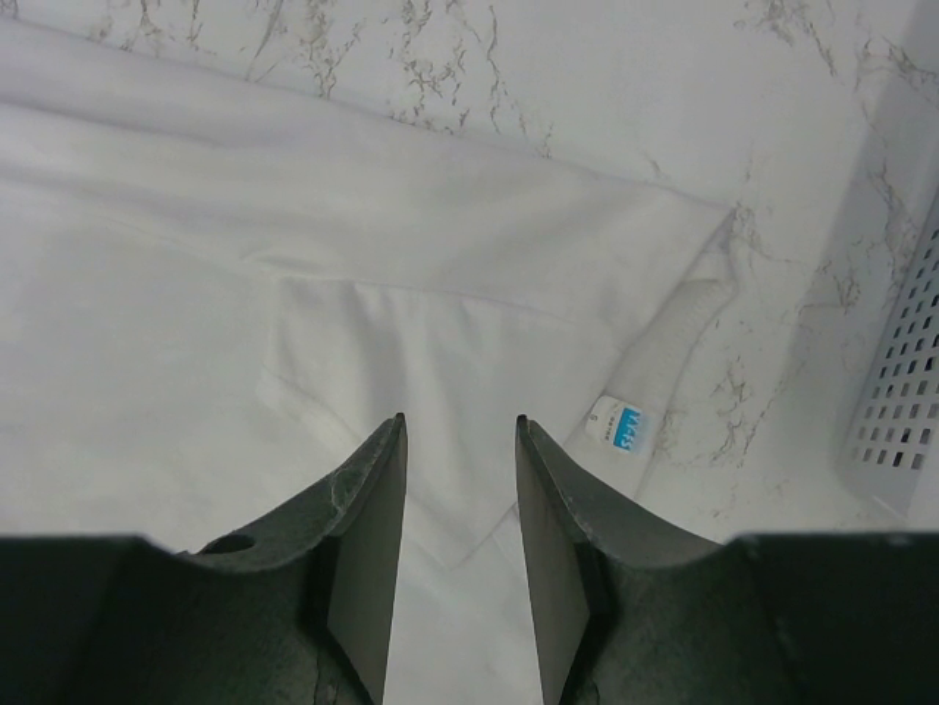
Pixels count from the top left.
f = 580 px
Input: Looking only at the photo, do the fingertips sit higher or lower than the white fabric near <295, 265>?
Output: In the photo, the fingertips appear lower than the white fabric near <295, 265>.
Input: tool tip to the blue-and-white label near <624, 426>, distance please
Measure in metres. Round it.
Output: Roughly 0.17 m.
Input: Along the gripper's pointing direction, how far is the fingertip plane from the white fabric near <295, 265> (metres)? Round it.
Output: Approx. 0.15 m.
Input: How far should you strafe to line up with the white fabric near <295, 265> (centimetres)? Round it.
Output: Roughly 9 cm left for the white fabric near <295, 265>.
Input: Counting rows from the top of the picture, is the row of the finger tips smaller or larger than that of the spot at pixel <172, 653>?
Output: The row number is smaller for the finger tips.
